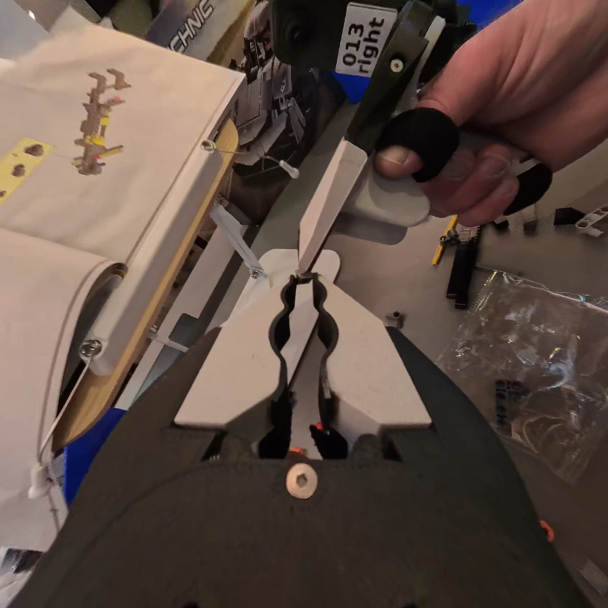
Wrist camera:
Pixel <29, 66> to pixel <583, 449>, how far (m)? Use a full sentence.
Going straight from pixel <29, 66> to pixel <583, 449> covers 0.525m.
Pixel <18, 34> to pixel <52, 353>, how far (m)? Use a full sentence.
Going straight from pixel <18, 34> to pixel <52, 353> covers 4.868m.
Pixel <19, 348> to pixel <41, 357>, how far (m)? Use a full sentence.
Going straight from pixel <19, 348> to pixel <41, 357> covers 0.014m.
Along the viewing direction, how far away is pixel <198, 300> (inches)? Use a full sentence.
In camera coordinates, pixel <198, 300> has a depth of 19.9in.
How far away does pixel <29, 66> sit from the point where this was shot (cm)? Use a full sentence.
The camera is separated from pixel <29, 66> by 24.1cm.
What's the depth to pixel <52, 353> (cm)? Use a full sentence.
From the lens, pixel <52, 353> is about 15.0cm away.
